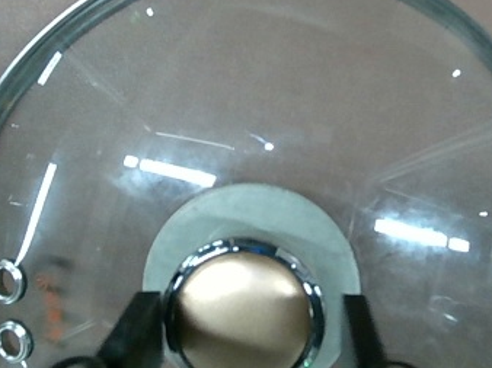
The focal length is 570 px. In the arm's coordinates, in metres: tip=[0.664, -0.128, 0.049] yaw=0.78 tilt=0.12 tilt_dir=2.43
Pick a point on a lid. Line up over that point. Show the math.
Lid: at (296, 96)
Going straight down, the gripper lands at: (250, 343)
Gap right in the picture ≈ 0.014 m
Gap up in the picture ≈ 0.076 m
Picture right, in the arm's axes = (cos(yaw), sin(yaw)) = (cos(0.78), sin(0.78)) = (0.711, 0.703)
Picture up, in the arm's axes = (-sin(yaw), cos(yaw)) = (-0.703, 0.711)
Move = gap right · picture right + gap up · picture up = 0.014 · (0.711, 0.703) + 0.076 · (-0.703, 0.711) = (-0.043, 0.064) m
Target = tip + move = (0.664, -0.128) + (-0.043, 0.064) = (0.621, -0.064) m
Distance to move = √((-0.043)² + 0.064²) = 0.077 m
Lined up already (within 0.02 m)? 0.077 ≥ 0.02, so no
